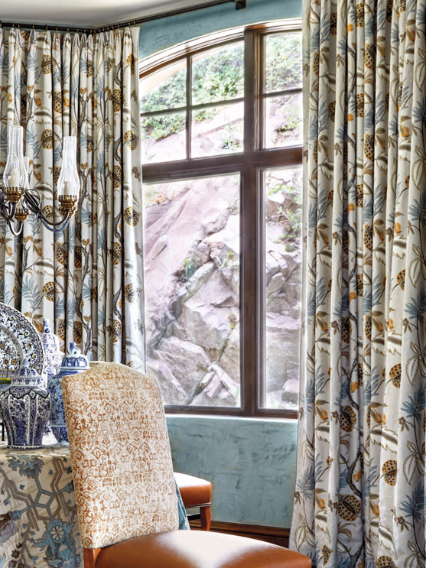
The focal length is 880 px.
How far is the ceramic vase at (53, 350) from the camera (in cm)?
377.3
